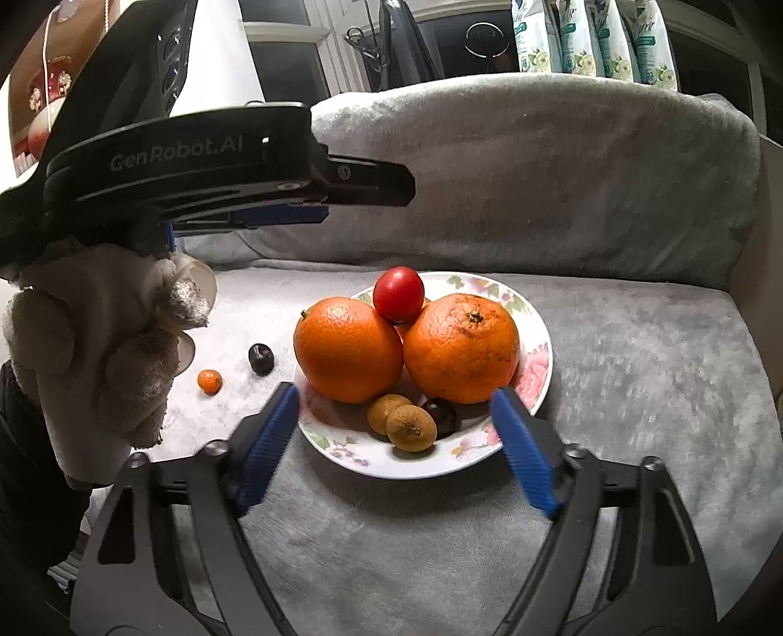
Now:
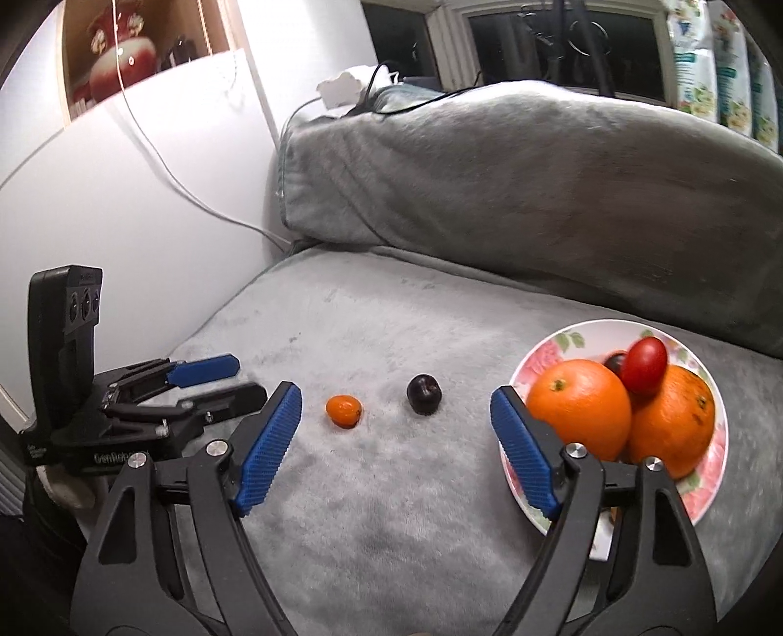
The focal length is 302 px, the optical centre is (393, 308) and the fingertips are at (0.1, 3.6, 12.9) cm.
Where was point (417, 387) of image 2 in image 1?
[253, 353]
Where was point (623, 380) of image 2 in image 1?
[379, 310]
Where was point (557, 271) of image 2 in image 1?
[383, 248]
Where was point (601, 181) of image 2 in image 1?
[392, 160]
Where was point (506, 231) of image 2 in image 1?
[333, 224]
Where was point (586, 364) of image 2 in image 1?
[337, 300]
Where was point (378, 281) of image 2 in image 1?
[251, 286]
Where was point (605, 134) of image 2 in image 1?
[386, 120]
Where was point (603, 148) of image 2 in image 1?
[385, 132]
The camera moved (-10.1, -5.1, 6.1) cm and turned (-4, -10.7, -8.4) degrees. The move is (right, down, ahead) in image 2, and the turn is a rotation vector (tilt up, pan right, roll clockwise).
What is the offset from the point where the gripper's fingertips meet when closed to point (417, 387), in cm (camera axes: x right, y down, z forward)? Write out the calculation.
Same point in image 1: (253, 353)
Lens distortion: too large to triangulate
Depth by eye: about 21.6 cm
Right of the camera: about 1.7 cm
Down from the camera: about 5.8 cm
Offset = (right, down, depth) - fingertips = (1.7, 5.8, 21.6) - (0.1, 3.6, 12.9) = (1.6, 2.2, 8.7) cm
Between the fingers? no
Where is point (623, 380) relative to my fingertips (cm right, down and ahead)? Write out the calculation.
Same point in image 1: (379, 310)
Lens distortion: too large to triangulate
Depth by eye: about 12.8 cm
Right of the camera: about 12.7 cm
Down from the camera: about 4.0 cm
Offset = (right, down, depth) - fingertips = (12.7, 4.0, 12.8) - (0.1, 3.6, 12.9) = (12.6, 0.4, -0.1) cm
Between the fingers? no
